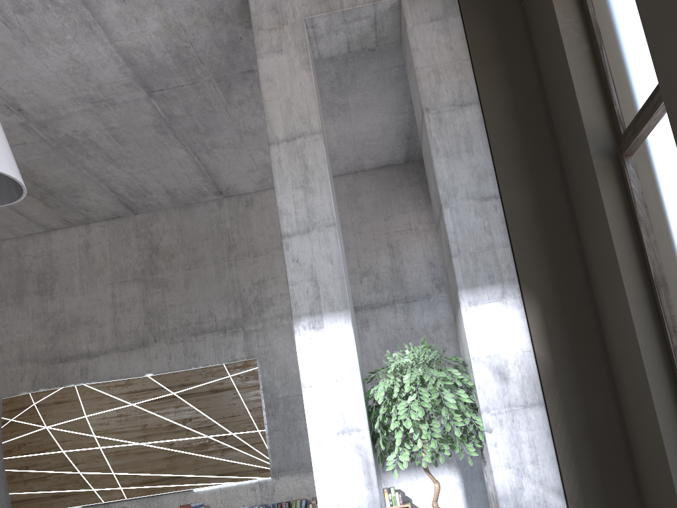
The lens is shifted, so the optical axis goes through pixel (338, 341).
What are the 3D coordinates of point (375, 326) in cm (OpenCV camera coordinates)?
(48, -19, 741)

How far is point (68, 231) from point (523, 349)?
6.81 metres

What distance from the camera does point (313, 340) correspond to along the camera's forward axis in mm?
3973

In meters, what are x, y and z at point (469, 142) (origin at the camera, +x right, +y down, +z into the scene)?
(0.93, -1.40, 4.09)

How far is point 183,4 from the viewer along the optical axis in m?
4.59

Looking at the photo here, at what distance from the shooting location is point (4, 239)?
323 inches

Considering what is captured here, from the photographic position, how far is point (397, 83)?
601cm

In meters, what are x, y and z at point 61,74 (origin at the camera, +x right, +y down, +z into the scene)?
(-2.46, -2.37, 5.15)

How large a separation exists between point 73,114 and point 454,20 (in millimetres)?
3770

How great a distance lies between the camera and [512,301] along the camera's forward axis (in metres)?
3.86

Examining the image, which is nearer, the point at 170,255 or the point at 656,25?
the point at 656,25

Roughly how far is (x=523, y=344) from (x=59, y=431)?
5.98 meters

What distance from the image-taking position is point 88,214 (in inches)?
309

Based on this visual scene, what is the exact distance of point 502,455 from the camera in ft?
12.1

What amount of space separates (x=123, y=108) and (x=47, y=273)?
10.8 feet

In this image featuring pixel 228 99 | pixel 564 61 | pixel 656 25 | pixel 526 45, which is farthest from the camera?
pixel 228 99

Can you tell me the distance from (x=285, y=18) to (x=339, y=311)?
2.34 m

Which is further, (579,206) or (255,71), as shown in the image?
(255,71)

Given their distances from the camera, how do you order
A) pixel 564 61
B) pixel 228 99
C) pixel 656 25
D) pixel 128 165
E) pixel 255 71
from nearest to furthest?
pixel 656 25, pixel 564 61, pixel 255 71, pixel 228 99, pixel 128 165

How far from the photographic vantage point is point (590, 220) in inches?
143

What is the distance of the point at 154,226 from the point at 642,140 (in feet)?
21.0

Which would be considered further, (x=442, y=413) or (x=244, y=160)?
(x=244, y=160)

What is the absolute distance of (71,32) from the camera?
469cm
